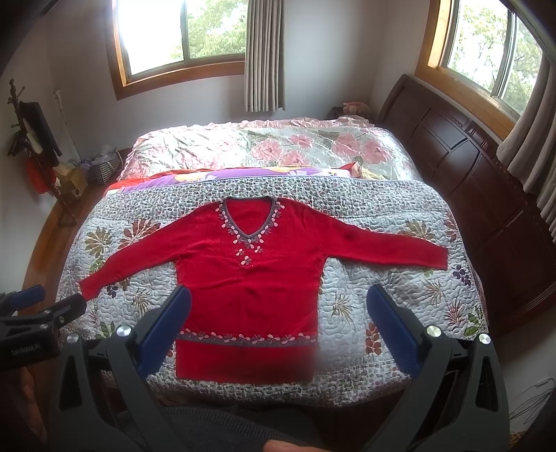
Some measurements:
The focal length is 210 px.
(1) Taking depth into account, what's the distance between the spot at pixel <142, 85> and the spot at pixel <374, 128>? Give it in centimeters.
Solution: 215.9 centimetres.
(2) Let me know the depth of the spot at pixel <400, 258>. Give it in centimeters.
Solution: 59.3 centimetres.
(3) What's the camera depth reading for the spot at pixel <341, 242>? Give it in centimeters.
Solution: 65.6 centimetres.
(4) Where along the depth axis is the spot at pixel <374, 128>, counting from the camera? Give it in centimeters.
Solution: 129.9 centimetres.
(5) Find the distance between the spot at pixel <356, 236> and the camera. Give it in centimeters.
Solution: 66.2 centimetres.
